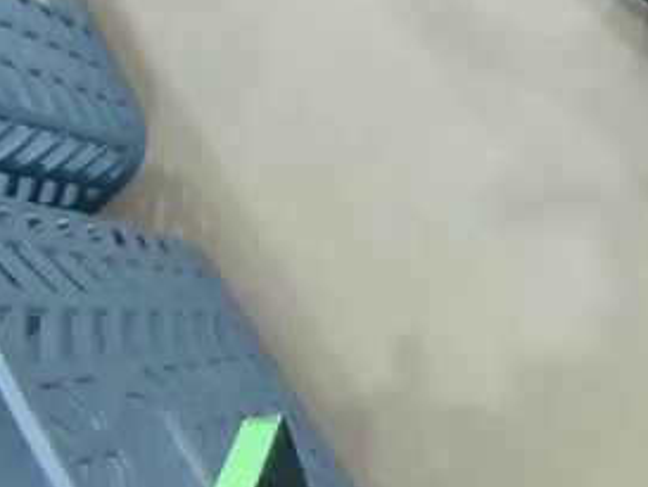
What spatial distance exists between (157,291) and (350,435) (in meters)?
0.076

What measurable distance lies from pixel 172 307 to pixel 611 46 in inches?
5.72

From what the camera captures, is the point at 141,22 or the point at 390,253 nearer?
the point at 390,253

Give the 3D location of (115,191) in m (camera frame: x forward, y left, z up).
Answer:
(0.290, 0.072, 0.017)

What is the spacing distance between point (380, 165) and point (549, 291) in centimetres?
6.4

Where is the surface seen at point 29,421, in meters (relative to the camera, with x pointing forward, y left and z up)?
(0.151, 0.055, -0.033)

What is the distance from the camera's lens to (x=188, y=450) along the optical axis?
195 mm

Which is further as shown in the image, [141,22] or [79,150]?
[141,22]

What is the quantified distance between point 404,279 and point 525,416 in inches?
2.14

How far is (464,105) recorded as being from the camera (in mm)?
252

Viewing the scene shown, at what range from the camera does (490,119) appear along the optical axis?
24.9 centimetres

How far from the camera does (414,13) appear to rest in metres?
0.258

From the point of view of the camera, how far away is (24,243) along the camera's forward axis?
189 millimetres

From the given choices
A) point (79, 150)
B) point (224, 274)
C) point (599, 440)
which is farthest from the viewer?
point (224, 274)

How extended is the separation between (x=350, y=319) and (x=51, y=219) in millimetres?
98

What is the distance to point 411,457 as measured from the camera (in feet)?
0.839

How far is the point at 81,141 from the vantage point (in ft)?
0.834

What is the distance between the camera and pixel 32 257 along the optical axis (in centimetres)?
18.8

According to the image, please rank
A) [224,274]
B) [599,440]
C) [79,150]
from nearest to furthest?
[599,440] < [79,150] < [224,274]

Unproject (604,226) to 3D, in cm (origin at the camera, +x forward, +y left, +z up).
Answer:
(23.6, -7.9, 0.4)

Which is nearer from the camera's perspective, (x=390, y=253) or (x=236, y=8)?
(x=390, y=253)

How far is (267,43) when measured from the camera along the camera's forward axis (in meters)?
0.277

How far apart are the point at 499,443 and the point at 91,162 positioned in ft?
0.493
